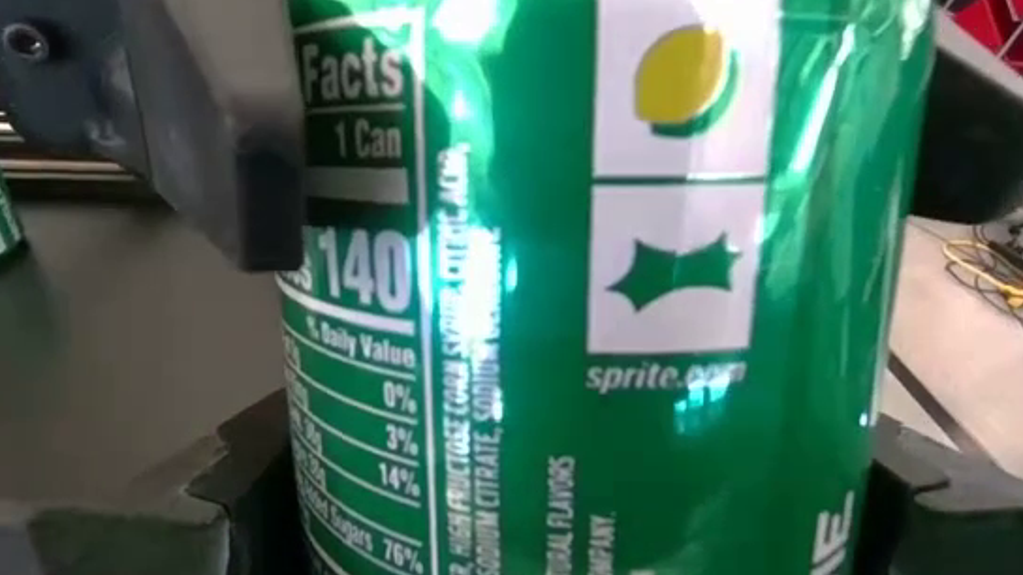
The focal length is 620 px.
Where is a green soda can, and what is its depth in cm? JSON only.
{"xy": [615, 111], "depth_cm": 4.9}
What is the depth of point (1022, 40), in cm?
285.2
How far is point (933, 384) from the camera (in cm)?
172.8
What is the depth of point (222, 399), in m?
0.396
